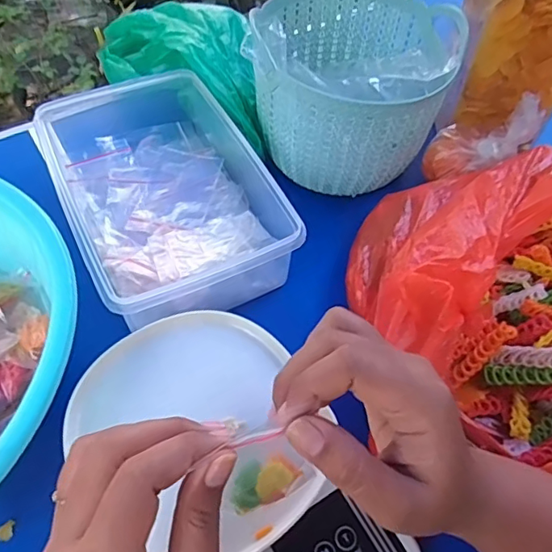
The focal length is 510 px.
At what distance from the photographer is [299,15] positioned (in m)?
0.501

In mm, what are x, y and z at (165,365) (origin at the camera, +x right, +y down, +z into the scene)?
(-75, 60, 350)

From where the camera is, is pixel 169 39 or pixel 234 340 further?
pixel 169 39

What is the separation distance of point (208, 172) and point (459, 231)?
9.32 inches

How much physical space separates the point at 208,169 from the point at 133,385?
224 millimetres

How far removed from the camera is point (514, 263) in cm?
39.6

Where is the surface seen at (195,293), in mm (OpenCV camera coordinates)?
(-62, 13, 400)

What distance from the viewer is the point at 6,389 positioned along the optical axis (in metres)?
0.330

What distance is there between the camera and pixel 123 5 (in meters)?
1.662

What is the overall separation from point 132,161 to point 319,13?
0.237m

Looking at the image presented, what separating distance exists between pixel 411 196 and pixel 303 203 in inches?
4.17

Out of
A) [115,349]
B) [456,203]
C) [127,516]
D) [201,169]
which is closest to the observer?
[127,516]

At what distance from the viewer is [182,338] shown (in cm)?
35.4

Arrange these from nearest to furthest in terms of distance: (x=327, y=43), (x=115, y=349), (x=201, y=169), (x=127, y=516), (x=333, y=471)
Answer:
(x=127, y=516) < (x=333, y=471) < (x=115, y=349) < (x=201, y=169) < (x=327, y=43)

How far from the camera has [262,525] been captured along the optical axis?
0.298m

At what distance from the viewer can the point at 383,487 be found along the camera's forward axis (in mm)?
218

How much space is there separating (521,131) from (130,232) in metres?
0.352

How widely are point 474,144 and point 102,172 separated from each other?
349mm

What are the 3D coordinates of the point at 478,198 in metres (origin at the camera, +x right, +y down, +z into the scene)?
(0.154, -0.059, 0.391)

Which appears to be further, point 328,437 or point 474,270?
point 474,270

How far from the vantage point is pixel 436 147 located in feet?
1.634

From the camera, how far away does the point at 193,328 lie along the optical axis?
355 mm

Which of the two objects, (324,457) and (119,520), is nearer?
(119,520)
